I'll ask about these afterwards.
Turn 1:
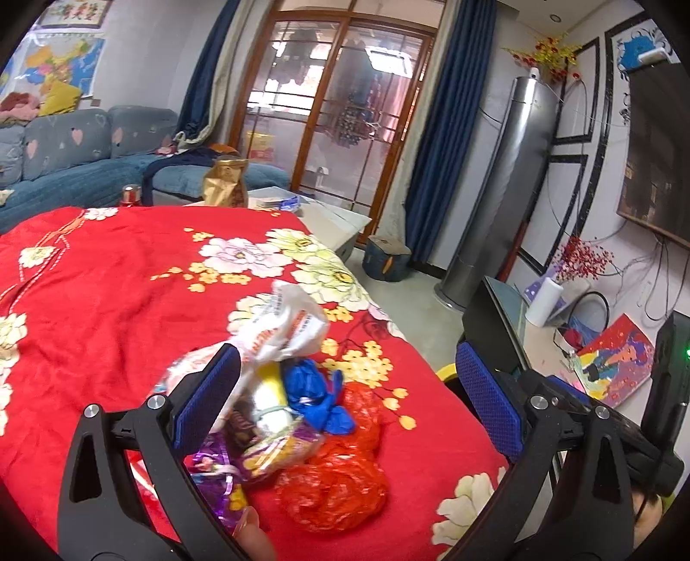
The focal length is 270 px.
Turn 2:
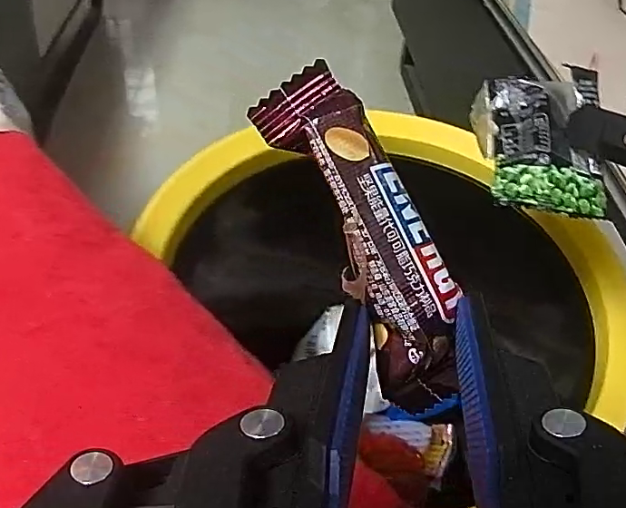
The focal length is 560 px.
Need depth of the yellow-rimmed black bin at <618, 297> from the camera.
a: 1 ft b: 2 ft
a
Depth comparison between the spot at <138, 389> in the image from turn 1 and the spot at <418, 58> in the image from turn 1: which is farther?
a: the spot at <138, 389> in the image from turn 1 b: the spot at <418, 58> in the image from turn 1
b
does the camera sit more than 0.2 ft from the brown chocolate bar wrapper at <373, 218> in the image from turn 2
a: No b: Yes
b
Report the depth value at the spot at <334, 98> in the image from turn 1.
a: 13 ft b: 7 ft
b
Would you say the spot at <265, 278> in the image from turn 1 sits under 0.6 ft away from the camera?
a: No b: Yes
a
